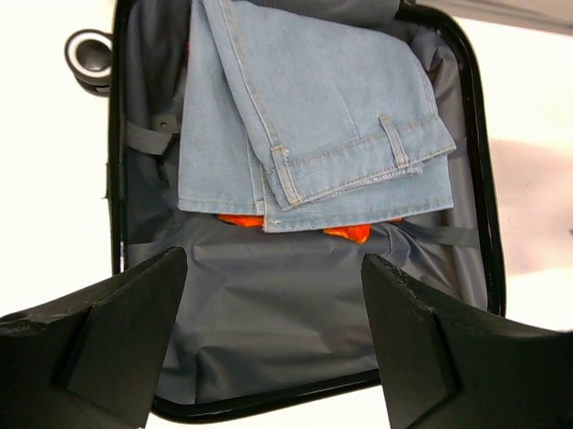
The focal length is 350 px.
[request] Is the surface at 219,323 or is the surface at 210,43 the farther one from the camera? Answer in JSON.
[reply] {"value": "surface at 219,323"}
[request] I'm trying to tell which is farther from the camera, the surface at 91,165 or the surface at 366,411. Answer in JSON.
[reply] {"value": "surface at 366,411"}
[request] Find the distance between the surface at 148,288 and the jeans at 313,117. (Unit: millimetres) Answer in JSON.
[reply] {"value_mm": 277}
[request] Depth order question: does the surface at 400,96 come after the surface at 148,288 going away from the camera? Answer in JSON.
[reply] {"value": true}
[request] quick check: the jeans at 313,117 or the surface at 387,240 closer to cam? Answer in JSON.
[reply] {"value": "jeans at 313,117"}
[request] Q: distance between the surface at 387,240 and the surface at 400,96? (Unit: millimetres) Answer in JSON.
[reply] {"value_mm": 184}
